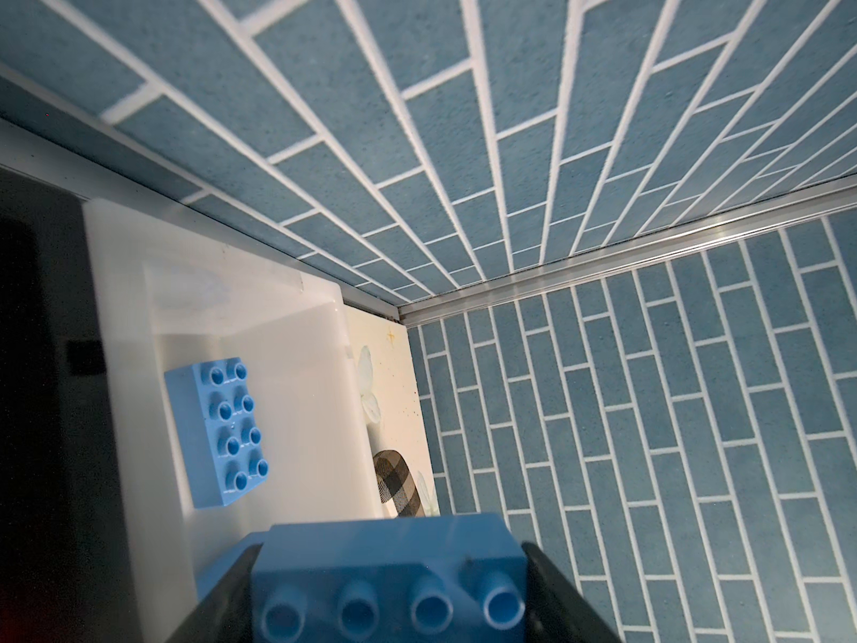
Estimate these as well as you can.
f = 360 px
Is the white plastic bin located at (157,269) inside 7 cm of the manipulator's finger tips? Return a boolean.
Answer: false
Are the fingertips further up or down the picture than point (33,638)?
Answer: up
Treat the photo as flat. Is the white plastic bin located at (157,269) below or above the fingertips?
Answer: above
